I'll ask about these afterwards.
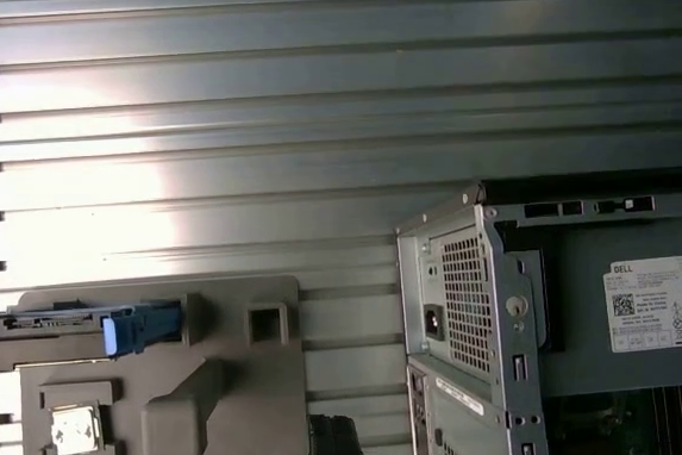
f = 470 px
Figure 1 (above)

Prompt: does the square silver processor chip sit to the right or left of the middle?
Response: left

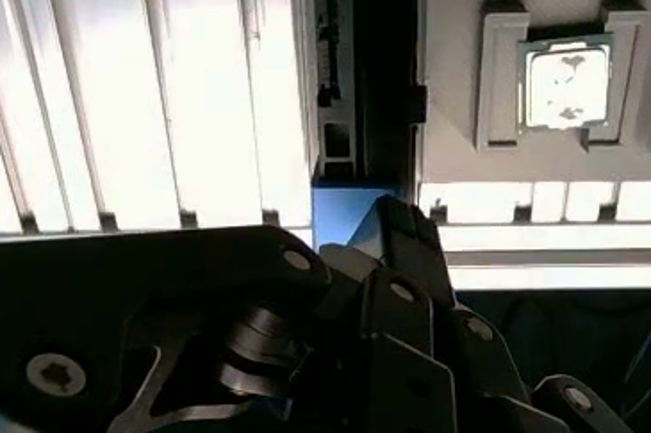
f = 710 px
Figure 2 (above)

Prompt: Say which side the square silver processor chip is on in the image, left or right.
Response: right

